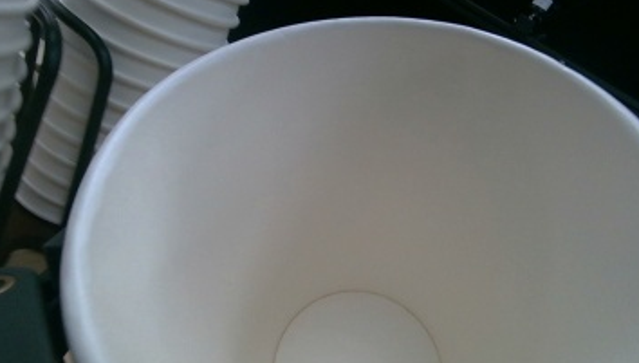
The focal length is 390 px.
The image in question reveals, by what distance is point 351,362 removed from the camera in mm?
140

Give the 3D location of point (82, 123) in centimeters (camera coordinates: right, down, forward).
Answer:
(-12.2, -3.0, 20.0)

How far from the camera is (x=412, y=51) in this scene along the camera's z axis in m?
0.107

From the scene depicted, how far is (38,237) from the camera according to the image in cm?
21.8

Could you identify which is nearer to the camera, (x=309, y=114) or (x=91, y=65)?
(x=309, y=114)

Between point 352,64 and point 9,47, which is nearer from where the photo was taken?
point 352,64

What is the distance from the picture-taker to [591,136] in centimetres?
8.6

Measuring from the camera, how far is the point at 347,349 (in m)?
0.143

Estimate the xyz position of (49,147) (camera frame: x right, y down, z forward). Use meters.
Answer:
(-0.145, -0.018, 0.209)

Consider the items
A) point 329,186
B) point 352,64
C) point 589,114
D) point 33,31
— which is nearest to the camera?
point 589,114

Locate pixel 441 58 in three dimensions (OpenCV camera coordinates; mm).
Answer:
(32, -33, 105)

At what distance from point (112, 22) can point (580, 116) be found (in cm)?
19.1

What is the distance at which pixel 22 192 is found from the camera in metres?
0.223

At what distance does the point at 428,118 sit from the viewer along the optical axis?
0.117 m

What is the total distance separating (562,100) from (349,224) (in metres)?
0.077

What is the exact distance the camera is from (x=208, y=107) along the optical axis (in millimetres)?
96

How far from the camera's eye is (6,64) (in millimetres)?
149

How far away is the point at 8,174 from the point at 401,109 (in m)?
0.175

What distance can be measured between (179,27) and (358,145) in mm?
122

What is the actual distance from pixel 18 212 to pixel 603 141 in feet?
0.895

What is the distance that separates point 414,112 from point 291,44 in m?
0.041

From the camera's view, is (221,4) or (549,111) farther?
(221,4)

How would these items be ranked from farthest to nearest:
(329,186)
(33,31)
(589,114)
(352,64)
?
(33,31) → (329,186) → (352,64) → (589,114)
